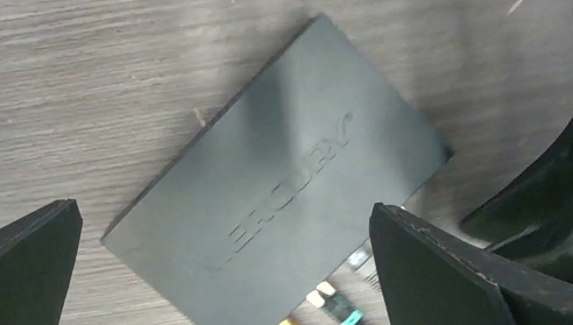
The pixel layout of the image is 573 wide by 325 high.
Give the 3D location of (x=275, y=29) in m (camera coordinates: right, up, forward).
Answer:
(-0.006, 0.070, 0.265)

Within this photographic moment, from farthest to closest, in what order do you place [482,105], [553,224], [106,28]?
[482,105] > [106,28] > [553,224]

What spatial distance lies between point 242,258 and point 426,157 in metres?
0.107

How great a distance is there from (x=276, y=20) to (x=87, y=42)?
3.91 inches

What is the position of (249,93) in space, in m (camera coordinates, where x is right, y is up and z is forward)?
(-0.019, 0.034, 0.245)

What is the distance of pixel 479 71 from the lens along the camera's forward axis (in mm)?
287

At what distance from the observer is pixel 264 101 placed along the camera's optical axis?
9.74 inches

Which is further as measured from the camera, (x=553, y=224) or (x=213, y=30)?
(x=213, y=30)

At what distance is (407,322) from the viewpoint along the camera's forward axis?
0.124 metres

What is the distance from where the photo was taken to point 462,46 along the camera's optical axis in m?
0.283

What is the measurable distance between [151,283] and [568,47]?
0.260m

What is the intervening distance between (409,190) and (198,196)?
108mm

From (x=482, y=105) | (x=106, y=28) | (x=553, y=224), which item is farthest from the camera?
(x=482, y=105)

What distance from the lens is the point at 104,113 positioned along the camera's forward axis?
0.259m

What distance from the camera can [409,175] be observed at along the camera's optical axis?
0.266m

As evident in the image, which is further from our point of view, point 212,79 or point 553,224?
point 212,79

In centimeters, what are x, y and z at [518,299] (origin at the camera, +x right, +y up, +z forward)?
(3.5, -2.1, 8.0)

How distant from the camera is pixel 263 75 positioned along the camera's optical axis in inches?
9.65

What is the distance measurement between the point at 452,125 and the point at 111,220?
7.75 inches

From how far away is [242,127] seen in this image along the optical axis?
9.78 inches

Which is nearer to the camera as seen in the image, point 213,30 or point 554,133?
point 213,30

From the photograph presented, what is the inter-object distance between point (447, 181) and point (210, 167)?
0.451ft

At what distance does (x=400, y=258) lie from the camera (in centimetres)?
12.8
